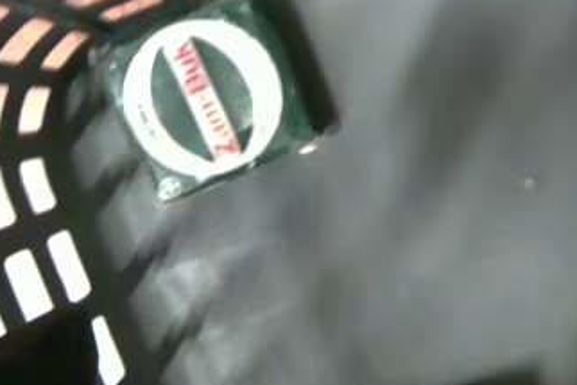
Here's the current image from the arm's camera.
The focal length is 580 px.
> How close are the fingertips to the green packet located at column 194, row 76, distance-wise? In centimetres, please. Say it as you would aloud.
fourteen centimetres
